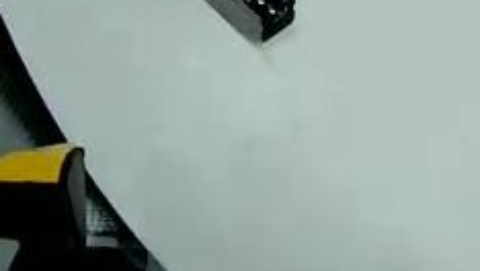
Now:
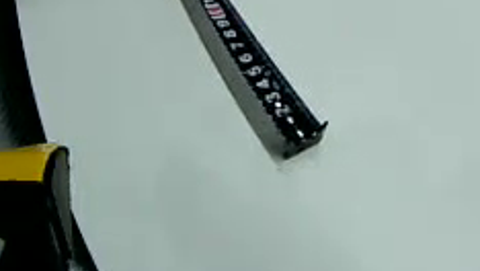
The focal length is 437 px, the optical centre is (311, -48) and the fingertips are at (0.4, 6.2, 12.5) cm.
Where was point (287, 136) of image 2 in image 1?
[262, 17]
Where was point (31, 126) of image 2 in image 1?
[23, 86]
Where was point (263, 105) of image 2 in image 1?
out of view
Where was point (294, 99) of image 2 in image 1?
out of view
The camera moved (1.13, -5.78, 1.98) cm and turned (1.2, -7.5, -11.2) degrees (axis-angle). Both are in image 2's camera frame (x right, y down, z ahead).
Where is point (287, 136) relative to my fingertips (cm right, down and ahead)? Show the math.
Same point in image 1: (262, 17)
Lens distortion: too large to triangulate
Depth by eye ≈ 21.3 cm
Right of the camera ≈ -1.2 cm
Down from the camera ≈ 9.6 cm
Offset = (right, down, depth) - fingertips = (-1.2, 9.6, 21.3) - (0.4, 6.2, 12.5) = (-1.6, 3.4, 8.8) cm
Between the fingers? no
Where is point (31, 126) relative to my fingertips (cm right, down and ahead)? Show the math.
Same point in image 1: (23, 86)
Lens distortion: too large to triangulate
Depth by eye ≈ 21.3 cm
Right of the camera ≈ -17.2 cm
Down from the camera ≈ 10.7 cm
Offset = (right, down, depth) - fingertips = (-17.2, 10.7, 21.3) - (0.4, 6.2, 12.5) = (-17.6, 4.5, 8.8) cm
Between the fingers? no
